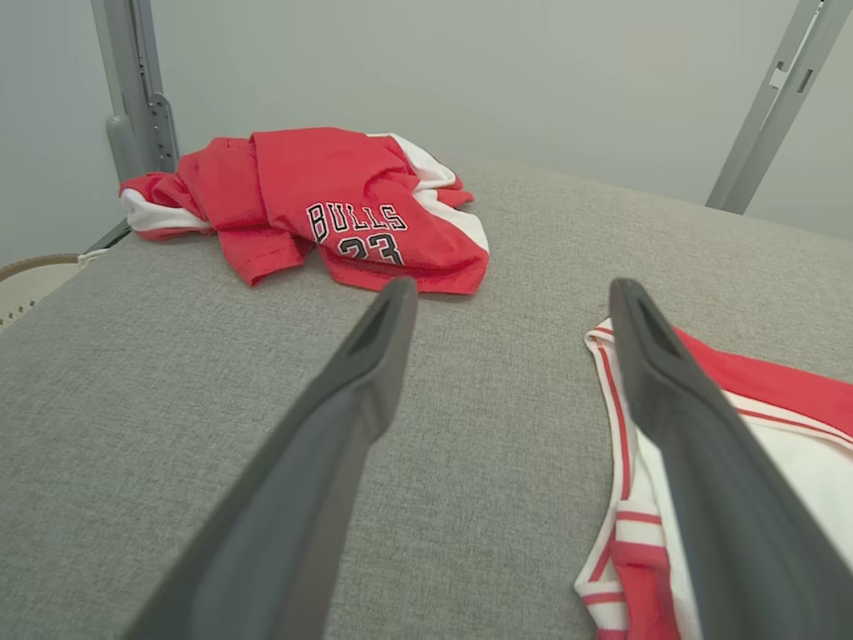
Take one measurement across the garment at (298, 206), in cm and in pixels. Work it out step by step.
Physical size ≈ 24.0 cm
Opposite edges: (120, 199), (472, 214)
Size in pixels = √((472 − 120)² + (214 − 199)²) = 352 px
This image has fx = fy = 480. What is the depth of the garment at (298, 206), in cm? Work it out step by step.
Depth = focal length × physical size ÷ size in pixels = 480 × 24.0 ÷ 352 = 32.7 cm
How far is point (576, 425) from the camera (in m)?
0.253
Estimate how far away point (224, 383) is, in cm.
23.8
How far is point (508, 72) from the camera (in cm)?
76.6
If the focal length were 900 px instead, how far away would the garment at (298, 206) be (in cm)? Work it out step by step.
Depth = focal length × physical size ÷ size in pixels = 900 × 24.0 ÷ 352 = 61.4 cm
